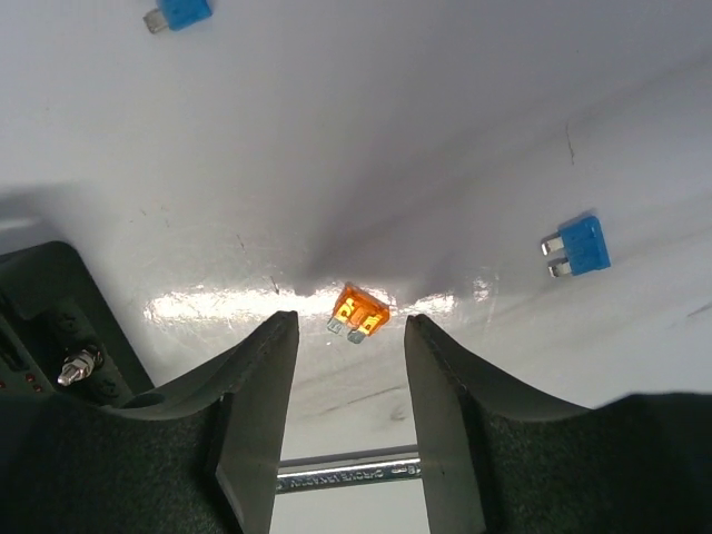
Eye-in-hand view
fingertip plane to the blue fuse at [580, 238]: 1.8 centimeters.
end effector lateral offset to the blue fuse at [580, 238]: 7.8 centimeters right.
distance from fingertips to the small orange fuse at [359, 312]: 1.3 centimeters.
